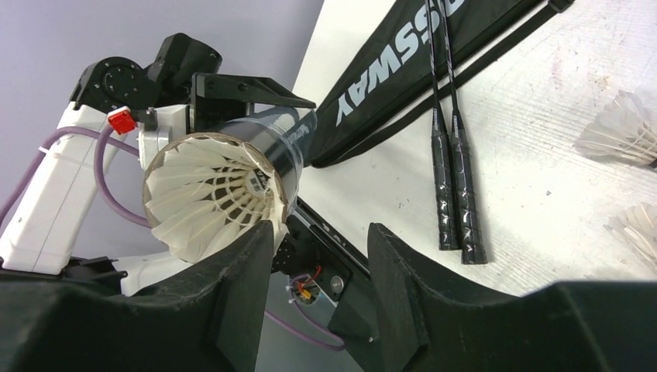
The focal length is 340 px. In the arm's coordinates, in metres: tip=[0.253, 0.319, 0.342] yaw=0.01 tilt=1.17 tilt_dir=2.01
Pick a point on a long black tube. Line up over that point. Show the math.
Long black tube: at (472, 252)
Where the gripper would land: (527, 225)
Offset right in the picture ≈ -0.057 m
Offset up in the picture ≈ -0.032 m
Picture right, in the arm's axes = (cos(yaw), sin(yaw)) = (cos(0.01), sin(0.01)) = (1.000, 0.010)
Picture up, in the arm's axes = (-sin(yaw), cos(yaw)) = (-0.010, 1.000)
Move = offset right × picture right + offset up × picture up = -0.057 × (1.000, 0.010) + (-0.032) × (-0.010, 1.000) = (-0.057, -0.033) m
New position = tip + move = (0.253, 0.319) + (-0.057, -0.033) = (0.196, 0.286) m
Distance to move = √((-0.057)² + (-0.033)²) = 0.066 m
Lined up before the move (within 0.02 m)? 0.066 ≥ 0.02, so no
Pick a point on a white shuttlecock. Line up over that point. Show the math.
White shuttlecock: at (619, 137)
Where the gripper would land: (527, 225)
Offset right in the picture ≈ 0.092 m
Offset up in the picture ≈ 0.080 m
Picture right, in the arm's axes = (cos(yaw), sin(yaw)) = (cos(0.01), sin(0.01)) = (1.000, 0.010)
Picture up, in the arm's axes = (-sin(yaw), cos(yaw)) = (-0.010, 1.000)
Move = offset right × picture right + offset up × picture up = 0.092 × (1.000, 0.010) + 0.080 × (-0.010, 1.000) = (0.091, 0.081) m
New position = tip + move = (0.253, 0.319) + (0.091, 0.081) = (0.344, 0.400) m
Distance to move = √(0.091² + 0.081²) = 0.122 m
Lined up before the move (within 0.02 m)? 0.122 ≥ 0.02, so no
